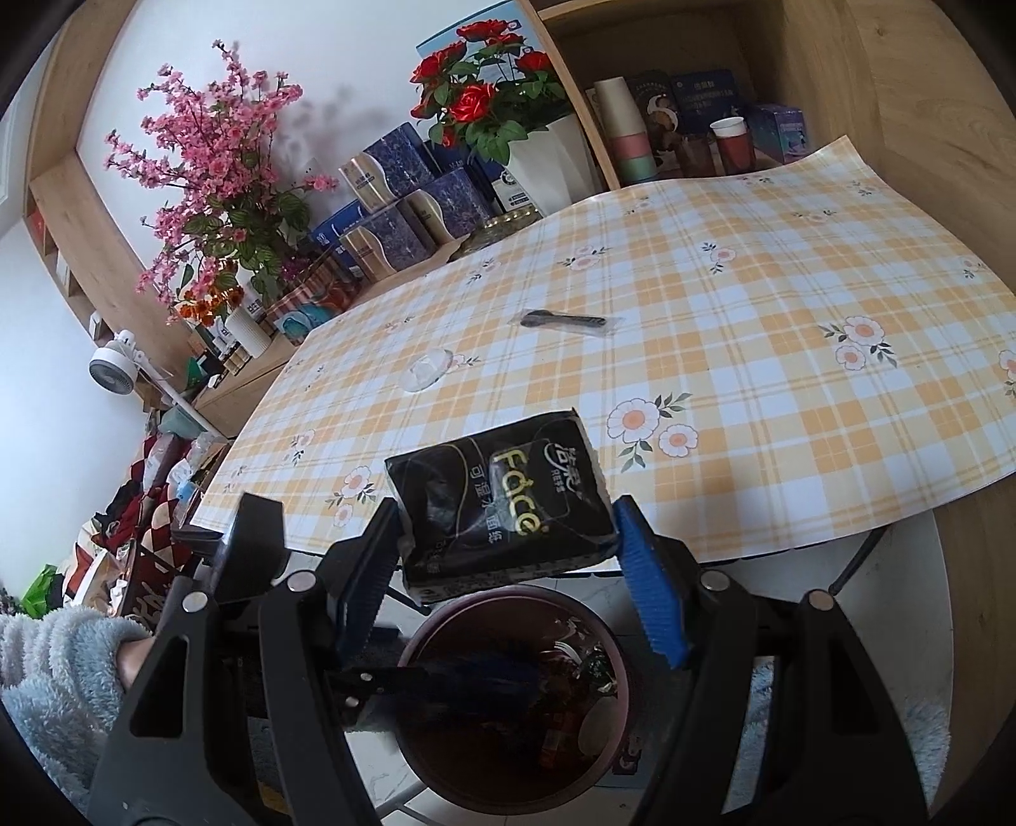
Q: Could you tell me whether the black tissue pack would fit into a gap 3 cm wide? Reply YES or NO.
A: NO
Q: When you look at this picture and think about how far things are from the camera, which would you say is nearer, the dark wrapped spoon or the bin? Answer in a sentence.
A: I'd say the bin.
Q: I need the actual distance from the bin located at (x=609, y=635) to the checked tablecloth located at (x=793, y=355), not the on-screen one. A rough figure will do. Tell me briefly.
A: roughly 28 cm
